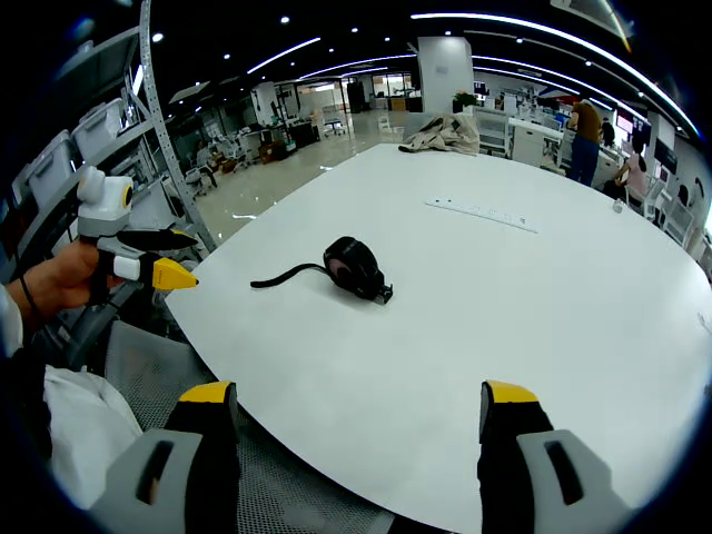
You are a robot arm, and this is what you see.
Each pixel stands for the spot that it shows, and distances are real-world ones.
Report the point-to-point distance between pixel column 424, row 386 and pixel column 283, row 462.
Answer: 8.0 in
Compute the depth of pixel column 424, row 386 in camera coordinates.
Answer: 10.1 in
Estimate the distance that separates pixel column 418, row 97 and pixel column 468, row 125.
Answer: 200.5 in
